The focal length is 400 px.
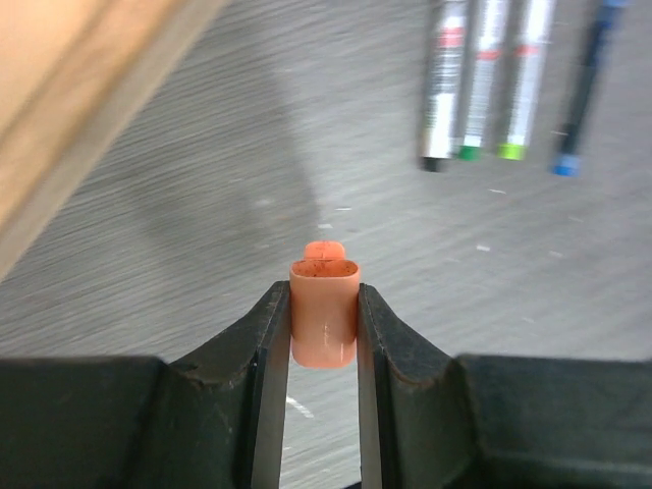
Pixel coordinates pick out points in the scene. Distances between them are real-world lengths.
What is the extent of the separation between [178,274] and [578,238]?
234 millimetres

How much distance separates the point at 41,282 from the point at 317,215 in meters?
0.14

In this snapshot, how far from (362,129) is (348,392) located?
15.4 cm

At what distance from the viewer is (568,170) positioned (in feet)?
0.72

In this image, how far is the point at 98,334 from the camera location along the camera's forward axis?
0.21 metres

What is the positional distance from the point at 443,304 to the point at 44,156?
8.11 inches

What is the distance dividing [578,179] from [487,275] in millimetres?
76

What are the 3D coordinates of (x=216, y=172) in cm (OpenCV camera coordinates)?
(-5.4, -3.6, 19.5)

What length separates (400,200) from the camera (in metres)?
0.22

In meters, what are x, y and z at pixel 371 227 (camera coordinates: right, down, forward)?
(0.024, -0.010, 0.217)

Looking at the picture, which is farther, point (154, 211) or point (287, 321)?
point (154, 211)

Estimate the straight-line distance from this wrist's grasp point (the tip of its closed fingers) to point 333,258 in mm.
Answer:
19

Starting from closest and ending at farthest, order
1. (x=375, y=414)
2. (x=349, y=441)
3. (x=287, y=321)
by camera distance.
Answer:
(x=375, y=414) < (x=287, y=321) < (x=349, y=441)

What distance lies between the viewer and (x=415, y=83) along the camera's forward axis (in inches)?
7.89

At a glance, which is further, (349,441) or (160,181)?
(349,441)

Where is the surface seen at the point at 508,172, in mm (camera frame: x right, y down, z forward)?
(102, -41, 223)

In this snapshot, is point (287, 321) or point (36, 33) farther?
point (36, 33)

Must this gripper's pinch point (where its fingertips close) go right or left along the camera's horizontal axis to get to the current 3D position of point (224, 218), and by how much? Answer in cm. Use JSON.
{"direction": "left", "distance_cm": 4.9}

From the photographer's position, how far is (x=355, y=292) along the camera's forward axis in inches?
5.29

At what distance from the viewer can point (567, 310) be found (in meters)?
0.26

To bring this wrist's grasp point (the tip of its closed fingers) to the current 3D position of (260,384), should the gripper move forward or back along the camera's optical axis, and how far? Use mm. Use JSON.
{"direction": "back", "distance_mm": 76}

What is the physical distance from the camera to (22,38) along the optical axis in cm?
16.2

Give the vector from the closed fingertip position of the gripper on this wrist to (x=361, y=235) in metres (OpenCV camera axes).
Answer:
(0.021, -0.023, 0.068)

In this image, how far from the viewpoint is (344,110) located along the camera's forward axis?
19.8 centimetres

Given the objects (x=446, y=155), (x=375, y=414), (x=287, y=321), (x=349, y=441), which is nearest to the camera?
(x=375, y=414)

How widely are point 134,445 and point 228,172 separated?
17.4 centimetres

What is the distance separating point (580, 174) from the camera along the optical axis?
0.23 m
